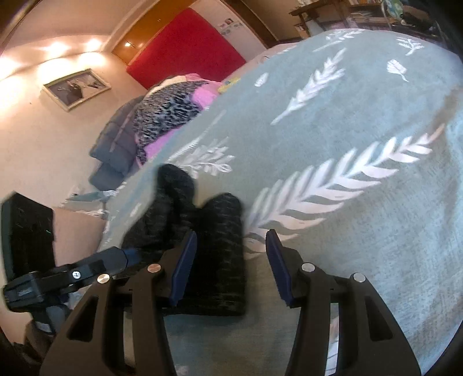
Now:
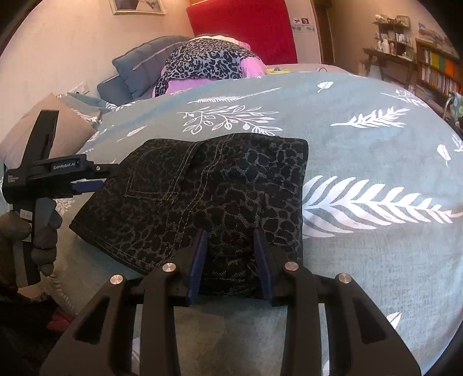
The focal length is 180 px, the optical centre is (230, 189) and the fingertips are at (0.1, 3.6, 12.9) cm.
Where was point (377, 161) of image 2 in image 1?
[321, 135]
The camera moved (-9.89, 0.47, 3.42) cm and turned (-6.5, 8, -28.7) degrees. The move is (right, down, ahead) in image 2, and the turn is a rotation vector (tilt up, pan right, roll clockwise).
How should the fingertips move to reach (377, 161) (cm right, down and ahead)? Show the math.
Match in image 1: (321, 135)
Lens distortion: too large to triangulate
Estimated depth ≈ 20.3 cm
Right of the camera ≈ 22.6 cm
Down from the camera ≈ -4.3 cm
From the fingertips = (right, down, depth) − fingertips = (22.6, -4.3, 20.3) − (0.1, 3.6, 12.9) = (22.5, -7.9, 7.4) cm
Between the fingers? no
